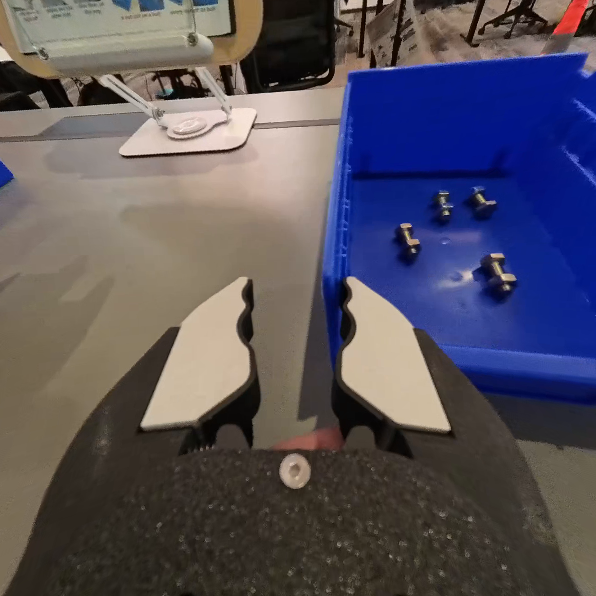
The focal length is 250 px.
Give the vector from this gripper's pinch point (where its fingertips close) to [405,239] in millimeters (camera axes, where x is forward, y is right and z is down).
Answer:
(100, 105, -47)

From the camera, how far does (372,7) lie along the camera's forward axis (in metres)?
3.717

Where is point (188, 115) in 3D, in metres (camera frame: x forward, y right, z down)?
(0.500, -0.219, -0.365)

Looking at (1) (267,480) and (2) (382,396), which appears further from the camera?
(2) (382,396)

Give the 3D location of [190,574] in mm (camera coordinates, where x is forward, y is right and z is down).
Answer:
(38, -16, 42)

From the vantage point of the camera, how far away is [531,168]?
0.269 metres

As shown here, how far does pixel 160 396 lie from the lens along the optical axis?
0.220 ft

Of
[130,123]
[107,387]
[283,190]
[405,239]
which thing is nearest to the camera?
[107,387]

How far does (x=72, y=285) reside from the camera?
0.860ft

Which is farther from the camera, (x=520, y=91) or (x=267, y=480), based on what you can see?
(x=520, y=91)

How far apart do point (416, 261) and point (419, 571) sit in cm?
23.2

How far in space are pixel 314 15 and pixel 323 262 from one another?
6.111 ft

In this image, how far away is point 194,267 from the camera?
0.262m

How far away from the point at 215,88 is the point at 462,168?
1.255ft

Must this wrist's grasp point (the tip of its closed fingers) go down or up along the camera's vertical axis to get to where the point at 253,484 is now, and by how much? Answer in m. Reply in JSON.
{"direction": "down", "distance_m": 0.045}

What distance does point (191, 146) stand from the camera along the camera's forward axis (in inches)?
16.47

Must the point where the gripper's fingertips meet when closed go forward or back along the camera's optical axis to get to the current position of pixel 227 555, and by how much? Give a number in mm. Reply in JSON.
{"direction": "back", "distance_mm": 104}

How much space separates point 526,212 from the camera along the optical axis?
10.24 inches

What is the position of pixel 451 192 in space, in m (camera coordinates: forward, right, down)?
(0.289, 0.178, -0.122)

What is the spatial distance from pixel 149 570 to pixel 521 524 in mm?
64

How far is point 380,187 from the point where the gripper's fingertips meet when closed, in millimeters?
231

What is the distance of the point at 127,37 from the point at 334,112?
12.32 inches

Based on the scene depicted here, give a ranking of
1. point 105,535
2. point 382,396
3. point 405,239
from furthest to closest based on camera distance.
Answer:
point 405,239
point 382,396
point 105,535

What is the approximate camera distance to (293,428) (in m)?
0.167

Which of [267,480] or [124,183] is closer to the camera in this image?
[267,480]

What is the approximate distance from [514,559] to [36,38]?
580 mm

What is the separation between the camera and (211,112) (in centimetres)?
49.5
